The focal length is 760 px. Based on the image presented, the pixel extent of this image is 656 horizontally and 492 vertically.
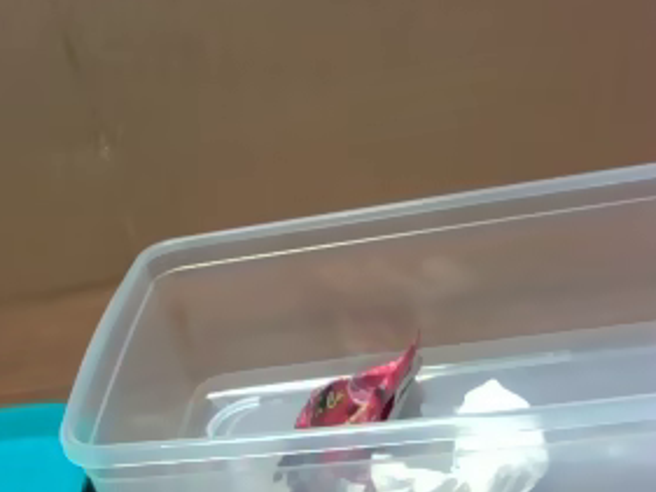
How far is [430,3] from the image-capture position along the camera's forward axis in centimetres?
56.9

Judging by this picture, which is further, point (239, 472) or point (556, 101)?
point (556, 101)

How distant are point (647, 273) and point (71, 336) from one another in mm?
392

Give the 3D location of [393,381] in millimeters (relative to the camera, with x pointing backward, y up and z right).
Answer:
(-400, -70, 32)

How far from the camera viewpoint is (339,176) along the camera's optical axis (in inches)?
24.35

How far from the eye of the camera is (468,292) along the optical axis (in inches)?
17.31

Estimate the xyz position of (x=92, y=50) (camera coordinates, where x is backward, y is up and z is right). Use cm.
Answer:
(-56.3, 14.9, -17.9)

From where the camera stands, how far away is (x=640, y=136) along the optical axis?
0.621 meters

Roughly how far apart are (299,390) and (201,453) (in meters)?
0.200

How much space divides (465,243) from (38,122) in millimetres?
354

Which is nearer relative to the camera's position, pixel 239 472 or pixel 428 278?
pixel 239 472

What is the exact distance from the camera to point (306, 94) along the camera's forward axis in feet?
1.933

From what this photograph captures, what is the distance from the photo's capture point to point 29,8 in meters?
0.547

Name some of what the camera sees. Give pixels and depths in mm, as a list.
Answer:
- cardboard wall (152, 68): 573 mm

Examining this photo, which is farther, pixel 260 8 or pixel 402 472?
pixel 260 8

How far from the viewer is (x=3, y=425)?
1.443 feet

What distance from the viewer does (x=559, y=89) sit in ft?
1.973

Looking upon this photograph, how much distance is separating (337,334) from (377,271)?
0.150ft
